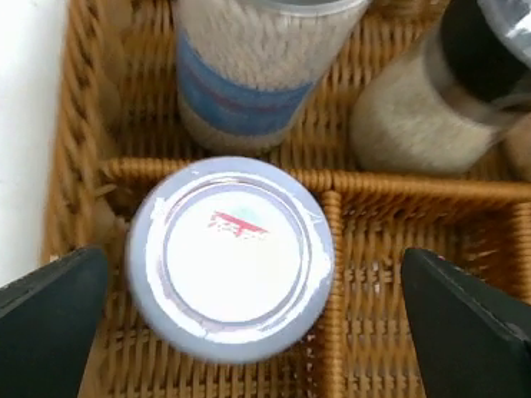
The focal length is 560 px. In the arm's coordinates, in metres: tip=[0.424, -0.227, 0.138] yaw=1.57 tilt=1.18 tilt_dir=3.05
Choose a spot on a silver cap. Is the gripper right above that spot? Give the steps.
Silver cap: pixel (229, 245)
Going straight down, the gripper lands at: (242, 271)
Offset right in the image ≈ -0.004 m
Offset up in the image ≈ 0.007 m
Image right, in the arm's axes = (cos(yaw), sin(yaw)) = (cos(1.57), sin(1.57)) = (0.001, 1.000)
Image up, in the arm's axes = (-sin(yaw), cos(yaw)) = (-1.000, 0.001)
Move = offset right · image right + offset up · image up = -0.004 · (0.001, 1.000) + 0.007 · (-1.000, 0.001) = (-0.007, -0.004) m
Goal = tip + move = (0.424, -0.227) + (-0.007, -0.004) = (0.417, -0.231) m
Length of the move = √((-0.007)² + (-0.004)²) = 0.008 m
Lined up (within 0.02 m)? 0.008 < 0.02, so yes
